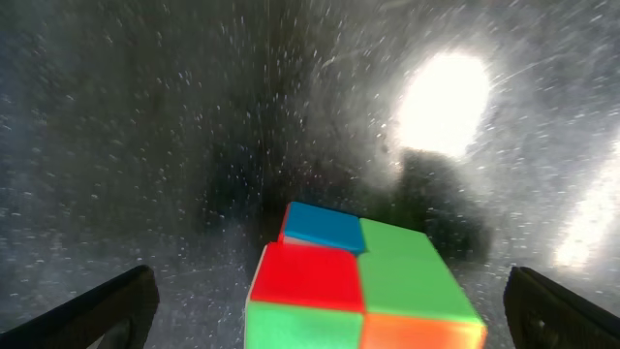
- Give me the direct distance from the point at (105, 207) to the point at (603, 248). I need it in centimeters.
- roughly 22.4 cm
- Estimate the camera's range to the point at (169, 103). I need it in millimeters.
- roughly 131 mm
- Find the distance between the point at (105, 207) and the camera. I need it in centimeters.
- roughly 14.6 cm
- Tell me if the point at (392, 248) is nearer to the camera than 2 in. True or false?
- false
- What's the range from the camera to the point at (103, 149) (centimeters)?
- roughly 13.8 cm
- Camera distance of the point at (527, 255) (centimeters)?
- roughly 14.0 cm
